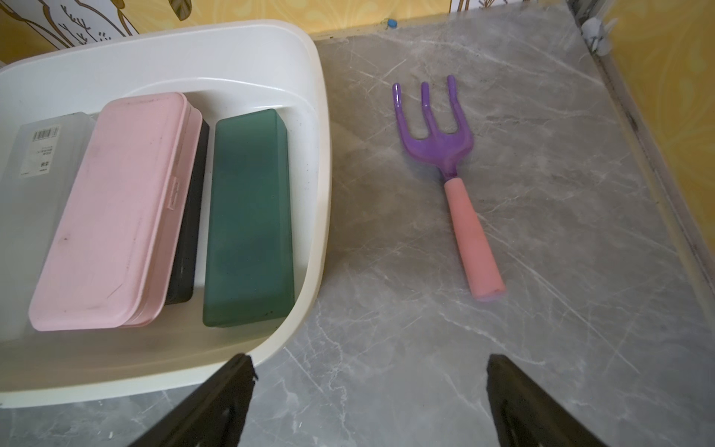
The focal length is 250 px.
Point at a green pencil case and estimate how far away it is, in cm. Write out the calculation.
Location: (247, 217)
Edge pixels: (248, 323), (261, 111)
Size in the image = sqrt((261 - 248)^2 + (323 - 111)^2) = 212 px
Actual size: about 19.8 cm
Distance from the camera = focal length * actual size / size in the image = 250 * 19.8 / 212 = 23.3 cm
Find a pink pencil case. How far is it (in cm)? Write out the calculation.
Location: (116, 209)
Edge pixels: (88, 329), (172, 92)
Size in the image = sqrt((172 - 88)^2 + (329 - 92)^2) = 251 px
Actual size: about 20.3 cm
Distance from the camera = focal length * actual size / size in the image = 250 * 20.3 / 251 = 20.2 cm
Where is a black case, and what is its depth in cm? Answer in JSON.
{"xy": [189, 239], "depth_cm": 24.5}
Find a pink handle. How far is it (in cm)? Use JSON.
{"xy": [456, 186], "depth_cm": 23.5}
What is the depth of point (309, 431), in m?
0.202
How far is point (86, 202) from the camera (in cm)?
21.7
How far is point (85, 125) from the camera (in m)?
0.263
